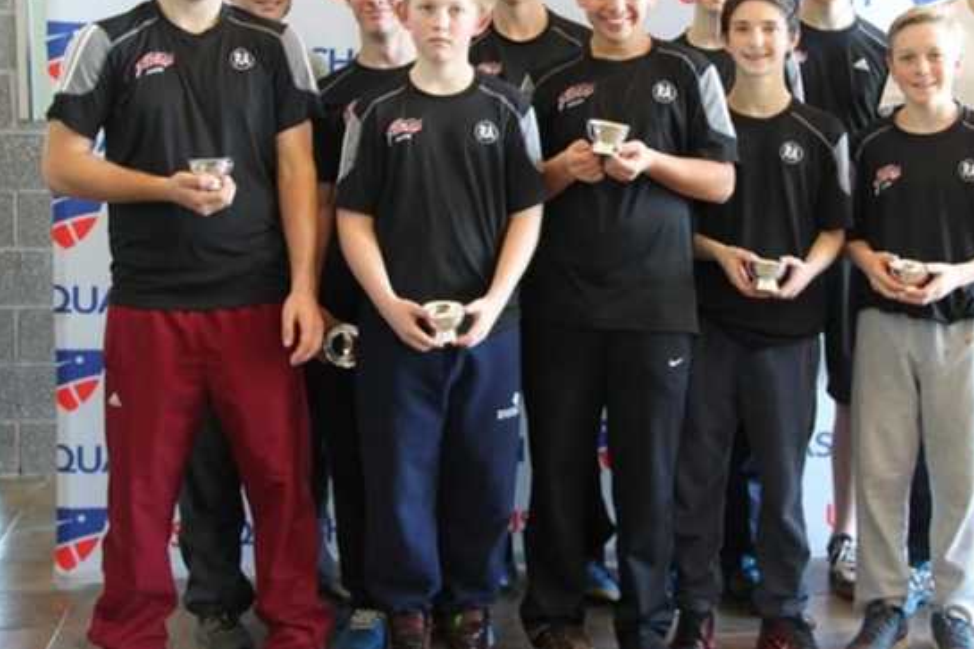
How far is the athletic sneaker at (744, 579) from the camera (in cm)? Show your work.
Opposite edges: (746, 554), (739, 604)
Real span across the line of sight ≈ 14.4 cm
Span in pixels = √((746 - 739)² + (604 - 554)²) = 50 px
Focal length ≈ 1190 px
Depth = focal length × real span / span in pixels = 1190 × 14.4 / 50 = 342.7 cm
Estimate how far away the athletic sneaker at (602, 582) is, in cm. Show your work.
Opposite edges: (601, 561), (601, 603)
Real span across the line of sight ≈ 11.9 cm
Span in pixels = 603 - 561 = 42 px
Depth = focal length × real span / span in pixels = 1190 × 11.9 / 42 = 337.2 cm
